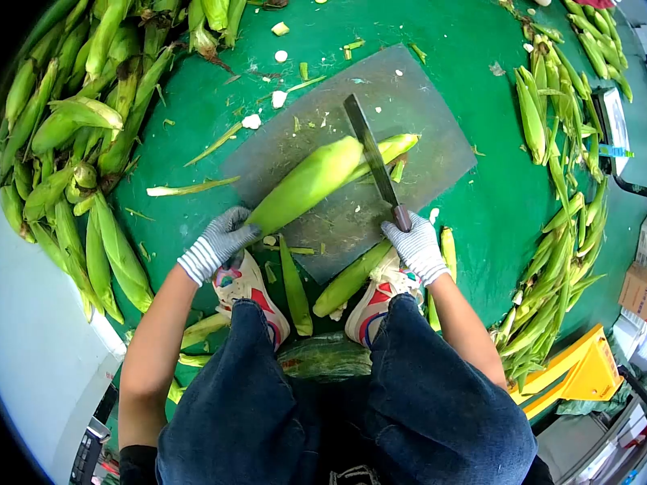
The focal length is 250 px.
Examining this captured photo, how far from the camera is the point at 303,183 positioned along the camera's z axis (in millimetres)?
366

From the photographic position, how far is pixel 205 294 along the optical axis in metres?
0.500

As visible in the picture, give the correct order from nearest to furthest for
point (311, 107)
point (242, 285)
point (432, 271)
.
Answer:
1. point (432, 271)
2. point (311, 107)
3. point (242, 285)

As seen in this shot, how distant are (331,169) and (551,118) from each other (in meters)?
0.664

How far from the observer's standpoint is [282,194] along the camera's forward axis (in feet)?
1.205

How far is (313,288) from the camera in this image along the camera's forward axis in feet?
1.688

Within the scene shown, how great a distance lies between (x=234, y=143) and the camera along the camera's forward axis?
16.15 inches

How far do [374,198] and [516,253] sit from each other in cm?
47.5

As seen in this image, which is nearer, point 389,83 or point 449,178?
point 389,83

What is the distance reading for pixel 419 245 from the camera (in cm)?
36.3

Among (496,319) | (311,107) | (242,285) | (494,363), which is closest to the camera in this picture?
(494,363)

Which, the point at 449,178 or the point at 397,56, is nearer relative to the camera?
the point at 397,56

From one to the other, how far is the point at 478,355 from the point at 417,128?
406mm

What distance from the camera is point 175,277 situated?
0.289 meters

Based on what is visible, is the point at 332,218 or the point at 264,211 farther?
the point at 332,218

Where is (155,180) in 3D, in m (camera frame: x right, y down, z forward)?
(-0.348, -0.124, 0.414)

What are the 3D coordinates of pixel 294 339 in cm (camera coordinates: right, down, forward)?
(-7.3, 22.9, 55.6)

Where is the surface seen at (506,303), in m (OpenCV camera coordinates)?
(0.564, 0.195, 0.608)

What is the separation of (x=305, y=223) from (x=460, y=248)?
0.369 meters

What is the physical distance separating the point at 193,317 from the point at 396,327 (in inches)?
17.96

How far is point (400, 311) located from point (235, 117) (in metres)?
0.428

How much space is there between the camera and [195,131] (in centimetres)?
40.0

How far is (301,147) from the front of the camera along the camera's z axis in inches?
16.31
